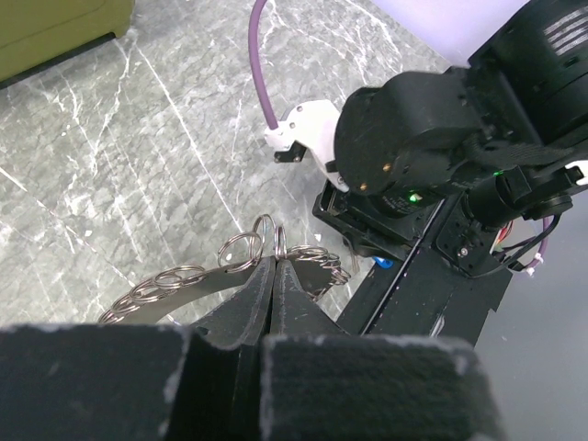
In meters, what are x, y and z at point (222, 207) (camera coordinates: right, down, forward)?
(-0.079, -0.018, 0.408)

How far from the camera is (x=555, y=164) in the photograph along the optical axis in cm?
20.6

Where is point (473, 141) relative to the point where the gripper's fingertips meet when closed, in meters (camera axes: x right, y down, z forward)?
(0.103, -0.061, 0.042)

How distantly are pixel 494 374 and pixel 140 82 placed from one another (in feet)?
1.804

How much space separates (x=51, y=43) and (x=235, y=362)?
47.9 cm

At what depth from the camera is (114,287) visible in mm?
347

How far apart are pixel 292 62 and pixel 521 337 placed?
478 millimetres

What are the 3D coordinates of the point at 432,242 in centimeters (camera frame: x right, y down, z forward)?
(17.8, 2.5, 45.9)

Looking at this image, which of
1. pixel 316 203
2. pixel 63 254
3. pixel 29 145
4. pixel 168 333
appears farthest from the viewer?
pixel 29 145

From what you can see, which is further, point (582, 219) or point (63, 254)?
point (582, 219)

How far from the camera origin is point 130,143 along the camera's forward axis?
1.337ft

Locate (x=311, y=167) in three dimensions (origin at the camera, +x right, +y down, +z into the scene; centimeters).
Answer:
(2.4, -7.0, 45.9)

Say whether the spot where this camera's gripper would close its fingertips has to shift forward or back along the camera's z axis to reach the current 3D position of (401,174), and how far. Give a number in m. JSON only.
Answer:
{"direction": "forward", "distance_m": 0.044}

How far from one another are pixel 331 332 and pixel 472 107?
0.168 metres

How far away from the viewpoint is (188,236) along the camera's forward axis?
15.16 inches

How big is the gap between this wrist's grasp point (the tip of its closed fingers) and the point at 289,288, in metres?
0.042

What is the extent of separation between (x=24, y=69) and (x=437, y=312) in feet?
1.787

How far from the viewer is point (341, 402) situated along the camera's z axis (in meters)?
0.030

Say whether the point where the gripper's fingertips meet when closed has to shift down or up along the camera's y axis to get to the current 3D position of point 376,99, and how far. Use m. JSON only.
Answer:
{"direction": "up", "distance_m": 0.082}

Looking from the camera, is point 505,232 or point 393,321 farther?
point 505,232

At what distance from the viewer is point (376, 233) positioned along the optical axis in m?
0.322

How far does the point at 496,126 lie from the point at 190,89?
14.79 inches

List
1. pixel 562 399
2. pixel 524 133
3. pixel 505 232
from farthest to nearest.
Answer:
pixel 505 232, pixel 562 399, pixel 524 133

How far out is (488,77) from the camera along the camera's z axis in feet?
0.661

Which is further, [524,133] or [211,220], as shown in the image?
[211,220]

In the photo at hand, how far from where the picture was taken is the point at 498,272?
0.468 metres

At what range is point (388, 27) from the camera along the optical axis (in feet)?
2.003
